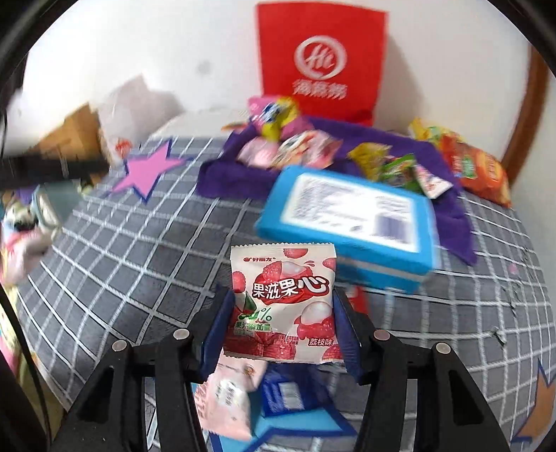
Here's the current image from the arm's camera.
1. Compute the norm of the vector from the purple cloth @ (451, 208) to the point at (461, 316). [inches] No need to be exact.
5
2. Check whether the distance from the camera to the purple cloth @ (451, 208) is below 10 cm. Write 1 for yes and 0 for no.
0
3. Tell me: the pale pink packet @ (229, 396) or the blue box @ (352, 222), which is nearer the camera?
pale pink packet
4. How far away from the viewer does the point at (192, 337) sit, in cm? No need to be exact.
7
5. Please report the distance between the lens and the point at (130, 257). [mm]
217
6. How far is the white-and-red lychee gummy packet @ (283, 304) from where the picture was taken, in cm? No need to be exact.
11
